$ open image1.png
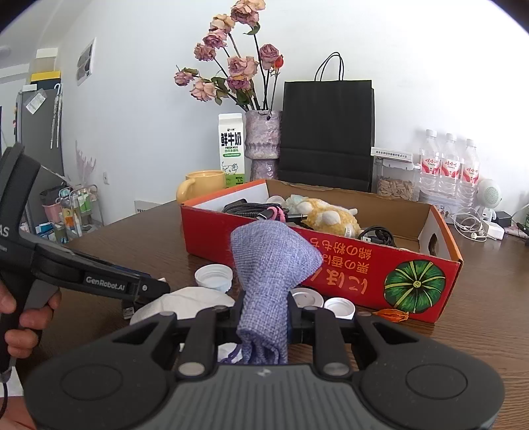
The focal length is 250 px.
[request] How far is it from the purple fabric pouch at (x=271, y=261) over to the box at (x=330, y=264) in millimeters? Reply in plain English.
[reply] The distance separating the purple fabric pouch at (x=271, y=261) and the box at (x=330, y=264) is roughly 115 millimeters.
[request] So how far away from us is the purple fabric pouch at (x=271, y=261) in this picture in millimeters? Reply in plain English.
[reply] The estimated depth of the purple fabric pouch at (x=271, y=261) from the camera is 130 millimeters.
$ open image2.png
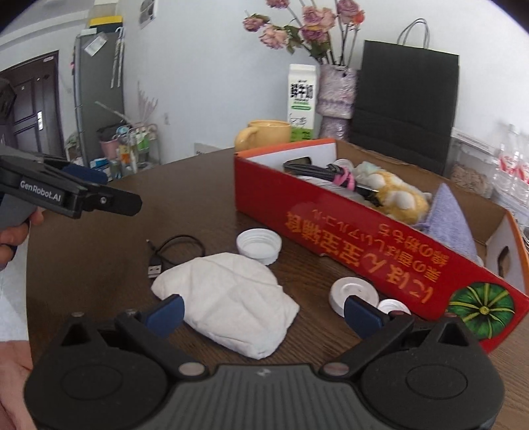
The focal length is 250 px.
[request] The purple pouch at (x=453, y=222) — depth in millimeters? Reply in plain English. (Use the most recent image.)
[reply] Along the camera's viewing axis, the purple pouch at (x=453, y=222) is 194 millimeters out.
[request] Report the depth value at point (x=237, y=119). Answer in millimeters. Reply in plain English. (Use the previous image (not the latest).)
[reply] From the lens, point (x=237, y=119) is about 657 millimeters away.
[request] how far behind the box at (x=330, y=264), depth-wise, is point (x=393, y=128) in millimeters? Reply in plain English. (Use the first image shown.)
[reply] Point (x=393, y=128) is more remote from the camera than the box at (x=330, y=264) by 350 millimeters.
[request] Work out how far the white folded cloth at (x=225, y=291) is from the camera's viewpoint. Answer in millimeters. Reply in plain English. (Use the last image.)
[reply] The white folded cloth at (x=225, y=291) appears at a camera distance of 179 millimeters.
